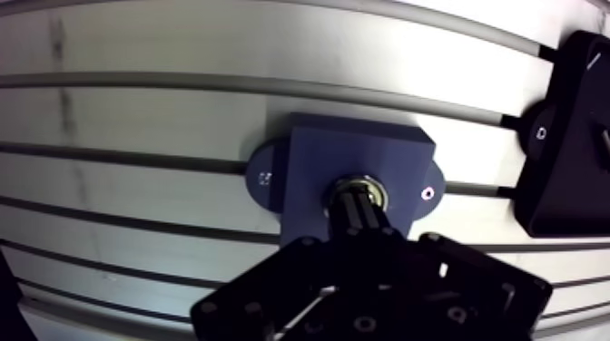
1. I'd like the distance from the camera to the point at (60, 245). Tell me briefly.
Approximately 235 mm.
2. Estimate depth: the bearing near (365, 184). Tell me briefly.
Maybe 178 mm.
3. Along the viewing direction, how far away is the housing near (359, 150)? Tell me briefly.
174 mm or so.
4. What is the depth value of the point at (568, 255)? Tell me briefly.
Around 243 mm.
